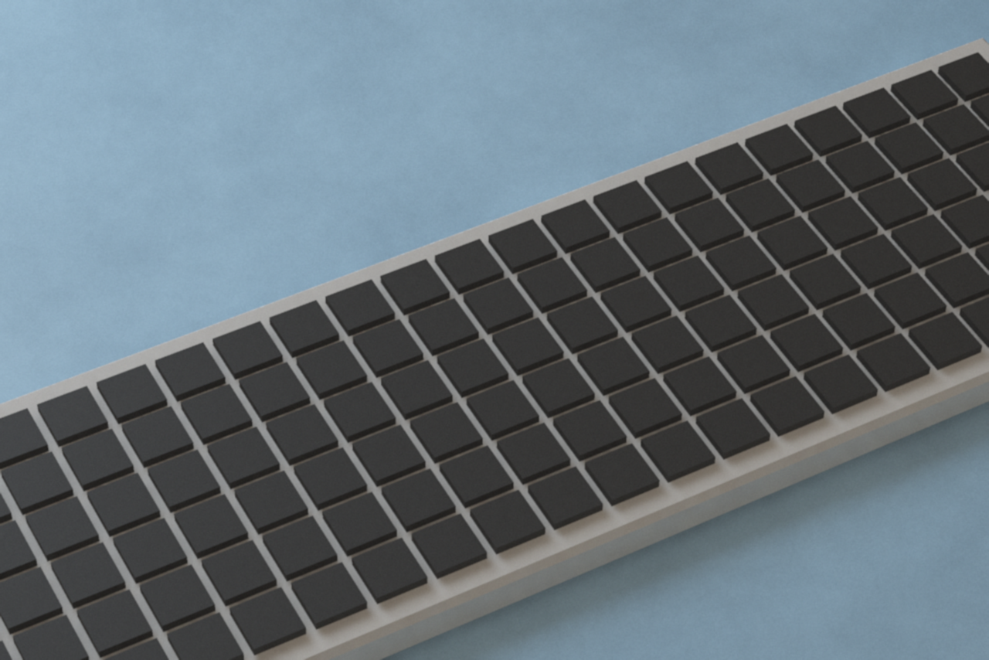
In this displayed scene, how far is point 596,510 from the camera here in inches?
32.09

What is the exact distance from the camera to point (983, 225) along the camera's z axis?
0.893m

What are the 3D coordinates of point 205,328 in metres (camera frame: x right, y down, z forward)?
(-0.088, 0.000, 0.863)

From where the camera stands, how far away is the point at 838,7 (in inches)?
38.96

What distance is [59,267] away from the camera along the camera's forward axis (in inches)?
35.38

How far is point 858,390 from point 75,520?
23.5 centimetres

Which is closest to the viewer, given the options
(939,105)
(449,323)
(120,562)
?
(120,562)

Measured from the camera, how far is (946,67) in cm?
94.4

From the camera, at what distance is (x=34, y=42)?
3.186 feet

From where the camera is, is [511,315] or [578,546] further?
[511,315]

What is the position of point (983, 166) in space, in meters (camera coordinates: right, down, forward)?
(0.158, -0.053, 0.912)

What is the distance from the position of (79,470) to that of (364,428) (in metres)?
0.084

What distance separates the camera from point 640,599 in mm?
813

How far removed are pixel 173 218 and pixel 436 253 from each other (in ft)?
0.300

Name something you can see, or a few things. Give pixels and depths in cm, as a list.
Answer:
- keyboard [514,394]: 84.2 cm

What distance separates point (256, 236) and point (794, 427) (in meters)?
0.190

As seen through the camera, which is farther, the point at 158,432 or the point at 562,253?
the point at 562,253

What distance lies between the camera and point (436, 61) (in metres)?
0.967
